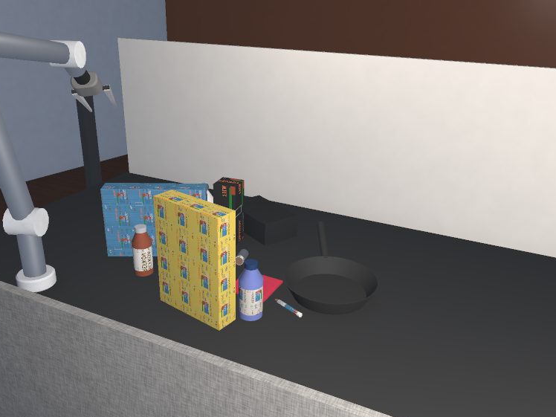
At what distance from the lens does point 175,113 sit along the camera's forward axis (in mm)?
1946

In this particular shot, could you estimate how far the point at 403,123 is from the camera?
1591mm

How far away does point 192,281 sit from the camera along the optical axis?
112.2 cm

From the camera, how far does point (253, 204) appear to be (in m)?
1.639

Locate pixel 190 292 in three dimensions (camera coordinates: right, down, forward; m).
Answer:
(-0.200, 0.192, 1.140)

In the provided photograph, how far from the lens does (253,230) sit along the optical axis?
1549mm

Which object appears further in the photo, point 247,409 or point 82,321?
point 82,321

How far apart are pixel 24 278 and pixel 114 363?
0.458 meters

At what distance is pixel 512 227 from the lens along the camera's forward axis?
155.7 centimetres

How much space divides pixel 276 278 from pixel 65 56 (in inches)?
31.28

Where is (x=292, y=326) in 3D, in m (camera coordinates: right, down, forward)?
(0.033, 0.271, 1.141)

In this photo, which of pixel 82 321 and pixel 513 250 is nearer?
pixel 82 321

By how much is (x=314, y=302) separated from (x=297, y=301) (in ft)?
0.239

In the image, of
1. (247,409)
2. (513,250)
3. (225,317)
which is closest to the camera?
(247,409)

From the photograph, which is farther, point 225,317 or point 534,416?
point 225,317

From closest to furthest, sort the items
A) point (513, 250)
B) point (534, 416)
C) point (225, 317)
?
point (534, 416) → point (225, 317) → point (513, 250)

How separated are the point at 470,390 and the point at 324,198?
93.8 cm

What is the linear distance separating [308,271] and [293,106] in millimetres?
646

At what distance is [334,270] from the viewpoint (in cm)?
136.3

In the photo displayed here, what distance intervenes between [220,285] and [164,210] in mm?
208

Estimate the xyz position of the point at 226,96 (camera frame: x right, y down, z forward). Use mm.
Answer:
(-189, -410, 1826)

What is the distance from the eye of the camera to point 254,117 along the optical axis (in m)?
1.805

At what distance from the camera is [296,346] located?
1.077 meters
